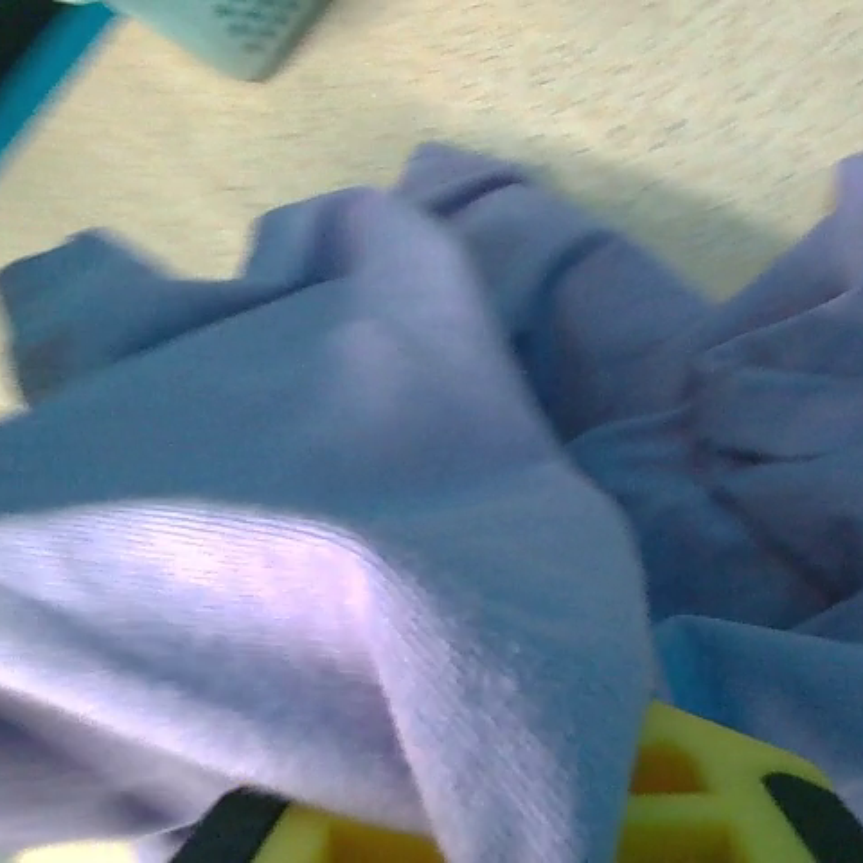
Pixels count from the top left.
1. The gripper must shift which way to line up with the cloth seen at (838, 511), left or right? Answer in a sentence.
Horizontally, the cloth seen at (838, 511) is offset from the gripper to the right.
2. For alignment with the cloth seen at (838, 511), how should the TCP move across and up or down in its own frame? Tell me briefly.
Move 89 mm right and 33 mm down.
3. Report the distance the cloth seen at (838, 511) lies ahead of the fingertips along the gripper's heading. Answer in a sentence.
Depth-wise, along the approach, the cloth seen at (838, 511) lies in front of the fingers by 100 mm.
